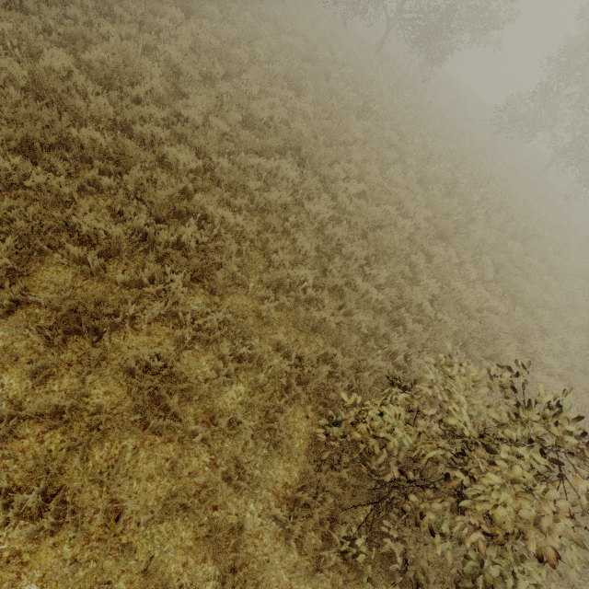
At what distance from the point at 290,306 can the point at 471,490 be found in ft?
11.7

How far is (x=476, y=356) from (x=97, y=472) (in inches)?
278

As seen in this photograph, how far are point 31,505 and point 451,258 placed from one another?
375 inches

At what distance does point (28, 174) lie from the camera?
4.35 m

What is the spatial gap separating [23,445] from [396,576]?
173 inches

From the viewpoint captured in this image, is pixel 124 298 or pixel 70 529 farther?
pixel 124 298

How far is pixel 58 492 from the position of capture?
2.92 m

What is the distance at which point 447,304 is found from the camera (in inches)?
269

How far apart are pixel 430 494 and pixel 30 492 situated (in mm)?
3936

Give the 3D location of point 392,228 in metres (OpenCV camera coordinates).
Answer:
(2.69, -1.81, 8.09)

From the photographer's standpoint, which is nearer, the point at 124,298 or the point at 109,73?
the point at 124,298

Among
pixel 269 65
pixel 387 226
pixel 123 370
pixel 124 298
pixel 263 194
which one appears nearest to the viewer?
pixel 123 370

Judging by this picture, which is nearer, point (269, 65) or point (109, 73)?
point (109, 73)

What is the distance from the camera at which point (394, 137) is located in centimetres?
1162

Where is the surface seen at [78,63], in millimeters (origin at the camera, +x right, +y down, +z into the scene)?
(-4577, -4909, 6246)

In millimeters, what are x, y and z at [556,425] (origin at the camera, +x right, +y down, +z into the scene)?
(2556, 1280, 2875)

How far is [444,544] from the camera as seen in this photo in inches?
105

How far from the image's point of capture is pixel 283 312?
17.4 ft

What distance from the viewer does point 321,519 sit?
3.65 m

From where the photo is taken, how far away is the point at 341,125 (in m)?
10.4

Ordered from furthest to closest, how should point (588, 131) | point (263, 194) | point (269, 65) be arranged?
point (588, 131), point (269, 65), point (263, 194)

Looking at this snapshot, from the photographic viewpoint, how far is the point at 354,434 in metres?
3.56
